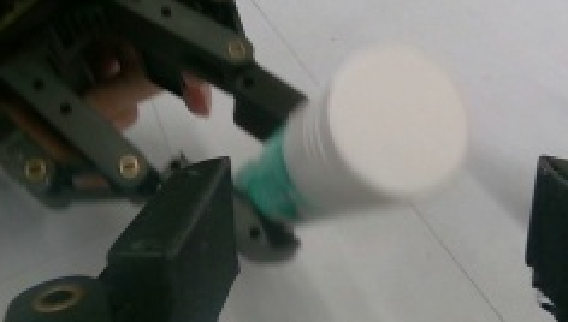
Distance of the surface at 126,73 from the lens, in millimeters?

196 mm.

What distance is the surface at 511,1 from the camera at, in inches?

12.5 in.

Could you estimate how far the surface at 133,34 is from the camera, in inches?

6.4 in.

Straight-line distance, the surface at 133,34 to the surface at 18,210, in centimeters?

18.1 cm.

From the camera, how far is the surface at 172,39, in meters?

0.157 m.

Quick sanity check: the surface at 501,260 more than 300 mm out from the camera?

No.

